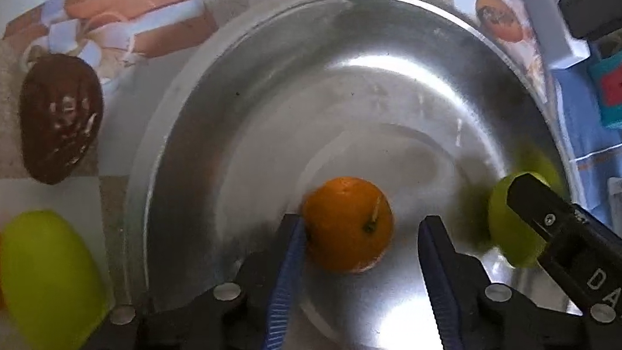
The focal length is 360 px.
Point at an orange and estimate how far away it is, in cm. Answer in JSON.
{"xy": [350, 220], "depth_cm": 12.7}
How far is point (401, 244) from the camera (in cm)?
16.6
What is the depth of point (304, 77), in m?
0.158
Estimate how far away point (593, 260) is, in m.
0.081
